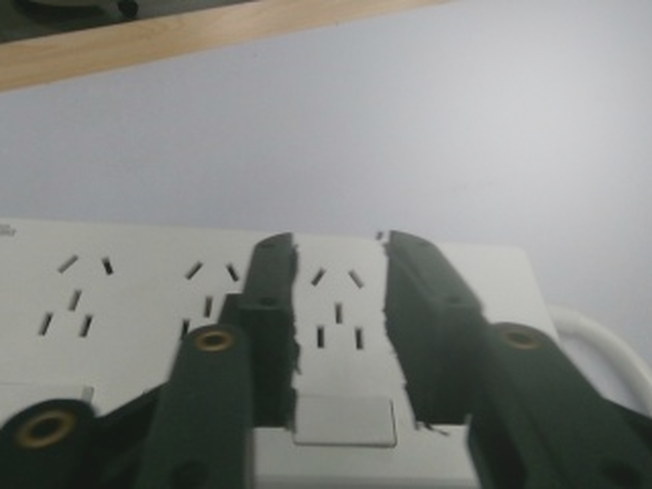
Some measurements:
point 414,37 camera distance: 328 mm
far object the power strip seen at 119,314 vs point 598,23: point 598,23
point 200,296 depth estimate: 147 mm
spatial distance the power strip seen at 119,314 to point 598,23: 427 mm
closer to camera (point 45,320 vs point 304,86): point 45,320
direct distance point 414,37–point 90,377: 309 mm
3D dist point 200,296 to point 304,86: 174 mm
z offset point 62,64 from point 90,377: 168 mm
